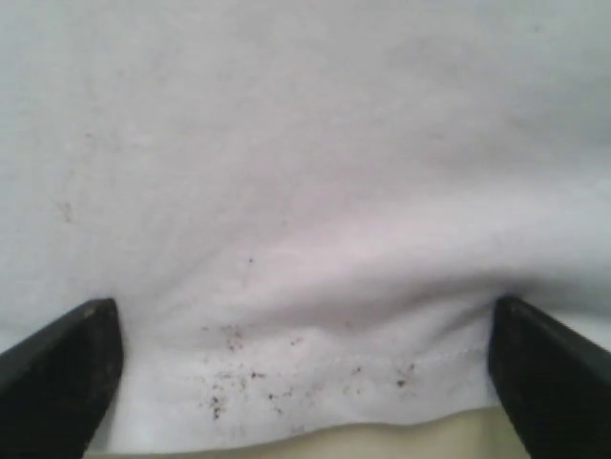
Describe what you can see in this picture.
A pale, slightly wrinkled cloth with dark specks near its lower edge fills most of the view, with a dark gripper finger at each lower side and a strip of yellowish surface below.

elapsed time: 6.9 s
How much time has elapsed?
6.9 s

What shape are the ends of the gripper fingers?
The ends of the fingers are rounded.

Please tell me the depth of the spot at (88, 335) as seen from the camera. In centimetres, please.
10.2 cm

How far away from the viewer does the spot at (267, 394) sit (centimetres)?
11.7 cm

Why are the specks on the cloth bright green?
The specks on the cloth are not bright green; they are dark.

From the camera, how far is the speckled hem located at (305, 374) (centimetres)?
11.8 cm

Tell me the distance between the camera and the spot at (535, 123). In centimetres, please.
10.9 cm

